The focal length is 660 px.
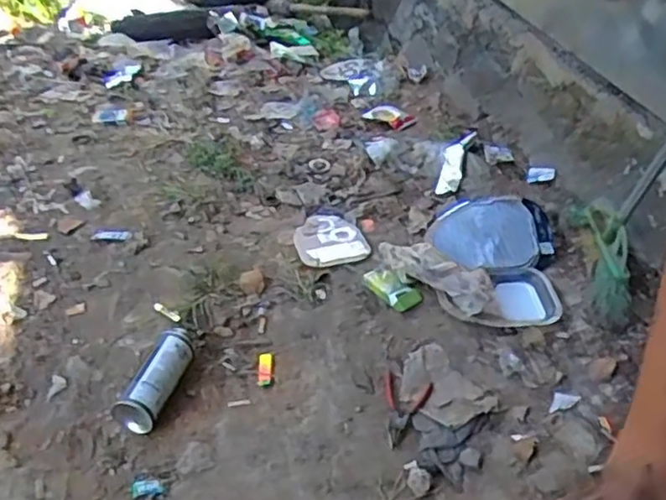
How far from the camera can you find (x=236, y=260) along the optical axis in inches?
53.55

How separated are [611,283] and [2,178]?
1335 mm

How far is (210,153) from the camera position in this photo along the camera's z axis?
1.666 meters

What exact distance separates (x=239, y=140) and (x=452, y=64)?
0.694m

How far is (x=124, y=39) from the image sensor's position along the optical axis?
225.1 centimetres

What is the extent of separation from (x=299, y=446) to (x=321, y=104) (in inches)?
45.34

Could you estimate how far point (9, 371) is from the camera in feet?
3.549

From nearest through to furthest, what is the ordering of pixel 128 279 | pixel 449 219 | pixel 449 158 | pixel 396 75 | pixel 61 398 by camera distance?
pixel 61 398 → pixel 128 279 → pixel 449 219 → pixel 449 158 → pixel 396 75

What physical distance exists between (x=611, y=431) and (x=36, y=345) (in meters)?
0.975

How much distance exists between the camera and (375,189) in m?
1.596

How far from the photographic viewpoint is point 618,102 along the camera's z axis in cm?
145.5

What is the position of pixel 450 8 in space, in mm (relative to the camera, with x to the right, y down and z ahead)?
(344, -704, 1935)

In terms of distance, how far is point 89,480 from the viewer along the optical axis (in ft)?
3.124

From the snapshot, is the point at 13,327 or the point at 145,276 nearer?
the point at 13,327

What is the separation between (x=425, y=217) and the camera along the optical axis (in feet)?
4.991

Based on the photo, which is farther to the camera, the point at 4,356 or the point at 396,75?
the point at 396,75

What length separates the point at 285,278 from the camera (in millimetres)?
1325

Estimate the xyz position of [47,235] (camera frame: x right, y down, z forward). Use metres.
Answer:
(-0.589, -0.030, 1.365)

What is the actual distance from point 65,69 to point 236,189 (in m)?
0.890

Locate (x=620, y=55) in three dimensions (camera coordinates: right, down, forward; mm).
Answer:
(620, -419, 1431)

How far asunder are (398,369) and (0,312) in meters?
0.712

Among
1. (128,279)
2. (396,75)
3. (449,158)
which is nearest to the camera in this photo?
(128,279)

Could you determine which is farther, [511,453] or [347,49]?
[347,49]
